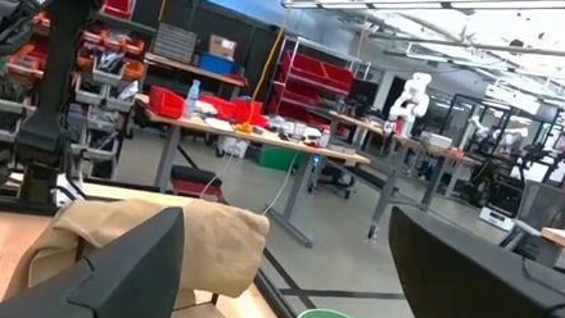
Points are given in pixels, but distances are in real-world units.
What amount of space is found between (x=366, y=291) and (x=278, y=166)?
209.5 cm

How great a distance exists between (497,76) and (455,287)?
6.203 metres

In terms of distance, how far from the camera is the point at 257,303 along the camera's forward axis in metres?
0.657

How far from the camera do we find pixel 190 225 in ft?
1.412

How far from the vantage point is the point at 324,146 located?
294.3 centimetres

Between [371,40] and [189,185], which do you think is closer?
[189,185]

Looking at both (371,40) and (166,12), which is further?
(371,40)

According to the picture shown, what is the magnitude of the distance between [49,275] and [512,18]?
5.762m

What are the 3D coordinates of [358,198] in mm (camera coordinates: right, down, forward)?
(853, 443, 4798)

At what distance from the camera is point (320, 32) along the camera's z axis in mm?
5204

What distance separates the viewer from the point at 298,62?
472.8 centimetres

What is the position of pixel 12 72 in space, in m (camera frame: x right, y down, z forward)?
(-1.299, -0.416, 1.857)

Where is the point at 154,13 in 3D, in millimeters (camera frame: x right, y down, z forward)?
(-1278, -1456, 3992)

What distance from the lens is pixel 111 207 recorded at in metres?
0.384

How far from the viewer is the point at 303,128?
3.022 m

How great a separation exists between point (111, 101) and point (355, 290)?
179.6 cm

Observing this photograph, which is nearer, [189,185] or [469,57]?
[189,185]

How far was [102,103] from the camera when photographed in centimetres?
197.8

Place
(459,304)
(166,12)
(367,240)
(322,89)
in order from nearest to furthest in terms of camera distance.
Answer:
(459,304) < (367,240) < (166,12) < (322,89)

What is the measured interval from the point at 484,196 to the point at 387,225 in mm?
2352

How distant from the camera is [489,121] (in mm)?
5559

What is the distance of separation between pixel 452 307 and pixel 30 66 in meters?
2.254

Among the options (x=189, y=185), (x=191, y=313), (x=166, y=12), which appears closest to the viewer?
(x=191, y=313)
